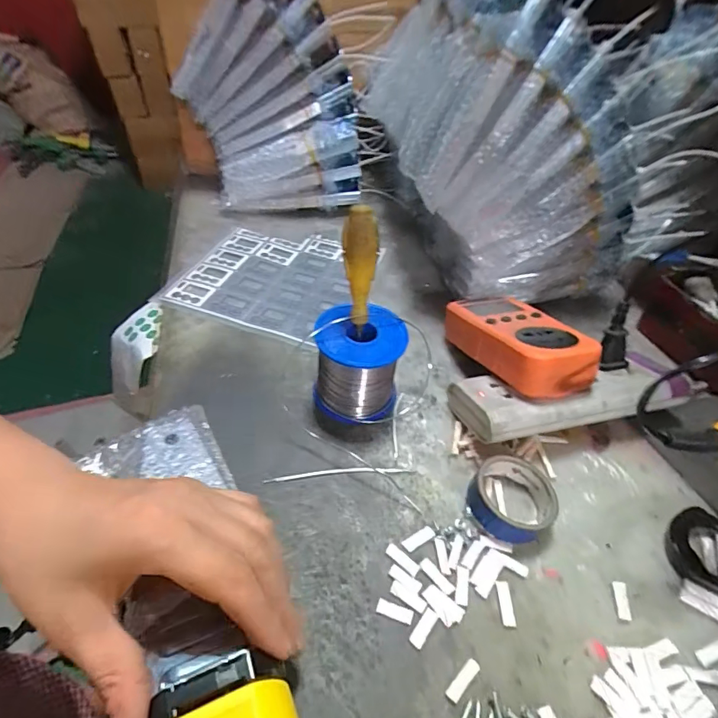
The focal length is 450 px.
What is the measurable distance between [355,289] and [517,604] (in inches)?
8.31

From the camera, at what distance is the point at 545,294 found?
44.4cm

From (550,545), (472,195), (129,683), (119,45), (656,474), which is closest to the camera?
(129,683)

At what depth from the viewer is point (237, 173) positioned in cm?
51.9

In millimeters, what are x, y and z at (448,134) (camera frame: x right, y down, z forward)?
(74, -185, 372)

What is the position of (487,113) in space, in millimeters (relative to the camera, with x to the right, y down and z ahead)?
(99, -188, 346)

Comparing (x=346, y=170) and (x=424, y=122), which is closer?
(x=424, y=122)

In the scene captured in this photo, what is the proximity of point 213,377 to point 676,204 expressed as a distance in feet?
1.610

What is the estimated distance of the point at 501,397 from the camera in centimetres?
31.8

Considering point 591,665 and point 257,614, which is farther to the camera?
point 591,665

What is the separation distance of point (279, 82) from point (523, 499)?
49.7 cm

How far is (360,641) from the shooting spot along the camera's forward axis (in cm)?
23.6

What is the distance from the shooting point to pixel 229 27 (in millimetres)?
491

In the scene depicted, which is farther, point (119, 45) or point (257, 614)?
point (119, 45)

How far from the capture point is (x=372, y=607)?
24.8cm

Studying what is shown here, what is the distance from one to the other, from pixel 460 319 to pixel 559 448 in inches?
4.93

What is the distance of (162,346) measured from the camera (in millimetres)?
377

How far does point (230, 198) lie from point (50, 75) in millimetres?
2320

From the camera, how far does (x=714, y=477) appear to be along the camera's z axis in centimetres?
33.0

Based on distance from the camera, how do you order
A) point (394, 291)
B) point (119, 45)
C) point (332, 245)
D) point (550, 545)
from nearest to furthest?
point (550, 545), point (394, 291), point (332, 245), point (119, 45)

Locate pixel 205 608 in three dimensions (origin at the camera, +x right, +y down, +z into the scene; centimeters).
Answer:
(-7.2, 11.7, 21.3)

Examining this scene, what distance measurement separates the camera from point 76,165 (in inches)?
86.77

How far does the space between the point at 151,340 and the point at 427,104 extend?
1.033 ft
